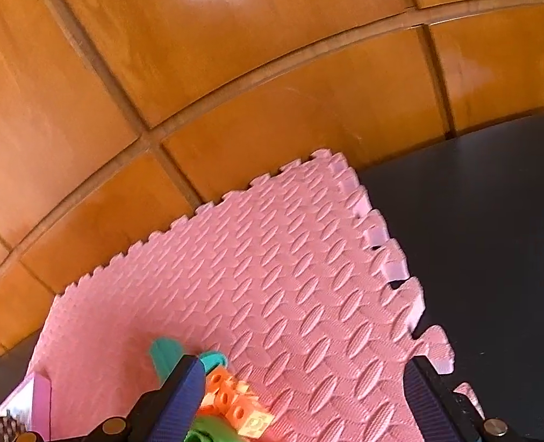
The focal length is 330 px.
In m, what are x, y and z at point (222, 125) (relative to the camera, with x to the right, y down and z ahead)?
(-0.066, -0.127, 0.420)

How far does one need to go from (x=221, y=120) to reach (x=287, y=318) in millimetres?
277

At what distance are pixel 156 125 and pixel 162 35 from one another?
122 millimetres

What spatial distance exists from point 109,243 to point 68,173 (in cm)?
14.0

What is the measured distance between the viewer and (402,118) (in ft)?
1.382

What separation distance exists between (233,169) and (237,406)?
333 millimetres

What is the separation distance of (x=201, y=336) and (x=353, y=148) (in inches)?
12.52

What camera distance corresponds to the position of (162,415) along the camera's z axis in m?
0.074

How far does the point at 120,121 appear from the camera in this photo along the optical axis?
402 millimetres

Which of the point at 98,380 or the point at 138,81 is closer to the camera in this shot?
the point at 98,380

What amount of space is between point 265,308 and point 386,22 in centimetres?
37.0

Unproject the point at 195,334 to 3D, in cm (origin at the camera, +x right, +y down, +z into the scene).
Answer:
(-7.2, 10.3, 28.7)

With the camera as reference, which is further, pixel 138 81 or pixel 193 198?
pixel 193 198

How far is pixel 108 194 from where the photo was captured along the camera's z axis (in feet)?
1.507

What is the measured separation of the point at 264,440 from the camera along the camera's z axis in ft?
0.596

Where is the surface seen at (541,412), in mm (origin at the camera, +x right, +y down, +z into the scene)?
(163, 110, 125)

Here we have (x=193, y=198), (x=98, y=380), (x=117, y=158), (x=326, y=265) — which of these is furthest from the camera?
(x=193, y=198)

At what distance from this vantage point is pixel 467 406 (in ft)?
0.223

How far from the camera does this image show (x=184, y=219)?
482 millimetres

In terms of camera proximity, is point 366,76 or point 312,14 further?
point 366,76

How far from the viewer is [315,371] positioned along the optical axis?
207mm

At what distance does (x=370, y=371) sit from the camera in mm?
187

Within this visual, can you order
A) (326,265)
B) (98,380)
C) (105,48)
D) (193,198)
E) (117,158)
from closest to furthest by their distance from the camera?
(326,265), (98,380), (105,48), (117,158), (193,198)
